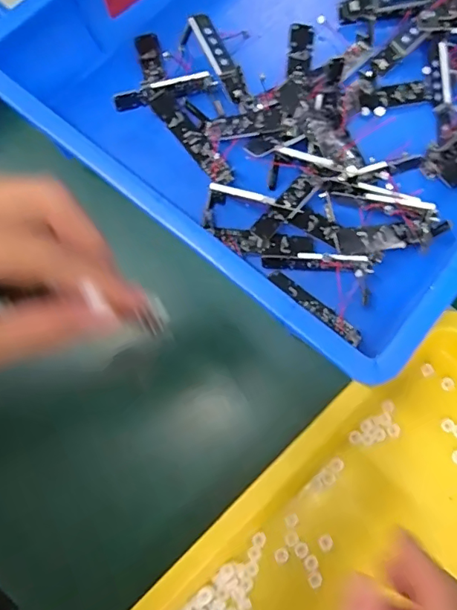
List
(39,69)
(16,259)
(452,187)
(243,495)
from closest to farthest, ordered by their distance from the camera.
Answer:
1. (16,259)
2. (243,495)
3. (452,187)
4. (39,69)

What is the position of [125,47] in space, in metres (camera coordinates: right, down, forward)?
(-0.085, -0.226, 0.444)

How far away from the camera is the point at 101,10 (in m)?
0.413

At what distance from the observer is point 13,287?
210 millimetres

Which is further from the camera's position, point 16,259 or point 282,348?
point 282,348

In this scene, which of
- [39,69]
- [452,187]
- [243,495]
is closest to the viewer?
[243,495]

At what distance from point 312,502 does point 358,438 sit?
5.1cm

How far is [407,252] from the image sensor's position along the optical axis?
0.342 meters

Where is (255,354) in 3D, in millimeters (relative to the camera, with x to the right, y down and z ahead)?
(28, 42, 431)

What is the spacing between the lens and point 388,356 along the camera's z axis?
10.90 inches

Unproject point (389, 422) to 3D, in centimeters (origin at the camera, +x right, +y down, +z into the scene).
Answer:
(11.4, 8.1, 33.1)

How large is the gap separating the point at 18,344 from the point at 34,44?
284mm

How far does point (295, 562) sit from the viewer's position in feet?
1.058

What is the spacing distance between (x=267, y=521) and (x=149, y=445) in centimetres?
14.7

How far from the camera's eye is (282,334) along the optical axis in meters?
0.423

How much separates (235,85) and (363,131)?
0.376 ft

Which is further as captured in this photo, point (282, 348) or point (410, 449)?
point (282, 348)

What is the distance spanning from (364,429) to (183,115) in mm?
268

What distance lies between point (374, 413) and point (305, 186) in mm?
177

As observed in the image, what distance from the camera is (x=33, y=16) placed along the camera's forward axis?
0.383 m

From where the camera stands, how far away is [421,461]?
323 mm

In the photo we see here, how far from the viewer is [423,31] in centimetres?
38.0

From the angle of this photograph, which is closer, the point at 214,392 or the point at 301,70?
the point at 301,70
